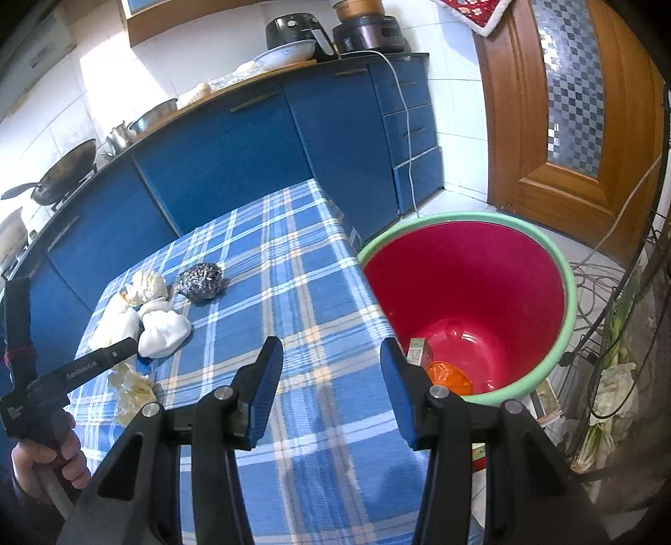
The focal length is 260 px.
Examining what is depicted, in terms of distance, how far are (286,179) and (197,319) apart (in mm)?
622

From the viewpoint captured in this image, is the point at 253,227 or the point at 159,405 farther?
the point at 253,227

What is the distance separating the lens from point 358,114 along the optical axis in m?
0.809

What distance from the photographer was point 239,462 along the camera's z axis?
0.450 ft

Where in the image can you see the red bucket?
(561,302)

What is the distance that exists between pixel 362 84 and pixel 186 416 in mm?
1035

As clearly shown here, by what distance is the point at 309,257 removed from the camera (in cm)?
27.8

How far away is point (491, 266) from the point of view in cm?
31.1

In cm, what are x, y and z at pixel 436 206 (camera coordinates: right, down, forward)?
(54.1, -36.5, 122.9)

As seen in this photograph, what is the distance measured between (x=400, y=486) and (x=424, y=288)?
0.307 meters

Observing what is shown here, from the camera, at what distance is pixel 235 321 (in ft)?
0.788

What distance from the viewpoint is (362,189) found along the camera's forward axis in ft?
3.229

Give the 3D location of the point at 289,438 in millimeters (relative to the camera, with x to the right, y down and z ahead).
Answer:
(-29, 107, 145)

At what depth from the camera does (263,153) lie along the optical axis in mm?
684

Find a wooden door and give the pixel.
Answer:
[566,105]

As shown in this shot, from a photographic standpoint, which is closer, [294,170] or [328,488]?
[328,488]

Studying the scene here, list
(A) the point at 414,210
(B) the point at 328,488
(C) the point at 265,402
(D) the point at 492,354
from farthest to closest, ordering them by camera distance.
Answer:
(A) the point at 414,210 > (D) the point at 492,354 > (B) the point at 328,488 > (C) the point at 265,402

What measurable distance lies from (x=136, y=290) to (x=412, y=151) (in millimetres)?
1178

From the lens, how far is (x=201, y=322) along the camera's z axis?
0.839 ft
